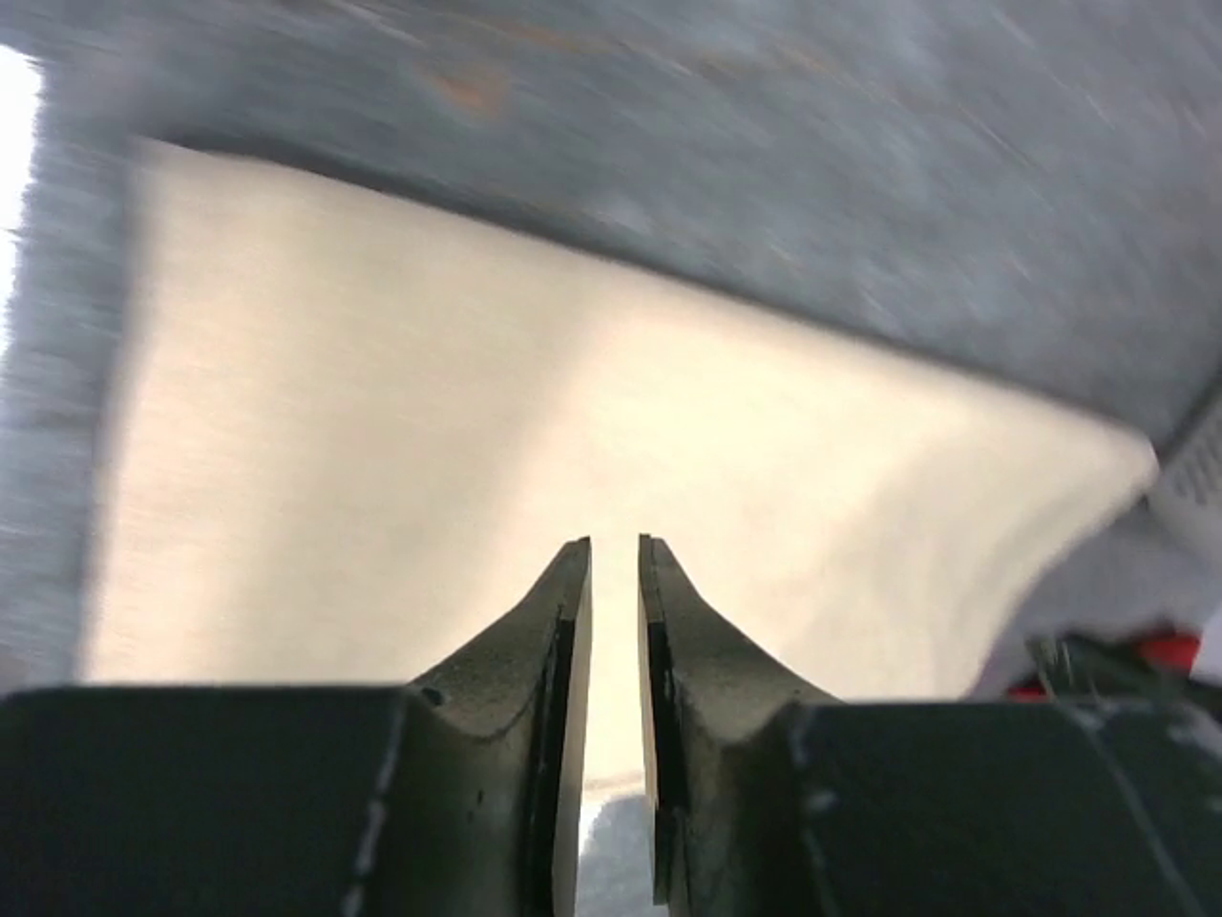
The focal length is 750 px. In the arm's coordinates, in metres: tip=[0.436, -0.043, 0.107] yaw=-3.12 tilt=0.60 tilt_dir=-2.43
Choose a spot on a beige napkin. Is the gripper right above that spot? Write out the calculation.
Beige napkin: at (388, 396)
Spot straight below the gripper: (460, 379)
Gap right in the picture ≈ -0.022 m
Gap up in the picture ≈ -0.001 m
Picture right, in the arm's axes = (cos(yaw), sin(yaw)) = (cos(-3.12), sin(-3.12)) = (-1.000, -0.022)
Picture up, in the arm's axes = (-sin(yaw), cos(yaw)) = (0.022, -1.000)
Move = gap right × picture right + gap up × picture up = -0.022 × (-1.000, -0.022) + (-0.001) × (0.022, -1.000) = (0.022, 0.001) m
Goal = tip + move = (0.436, -0.043) + (0.022, 0.001) = (0.458, -0.042) m
Distance to move = √(0.022² + 0.001²) = 0.022 m
Lined up (within 0.02 m)? 0.022 ≥ 0.02, so no
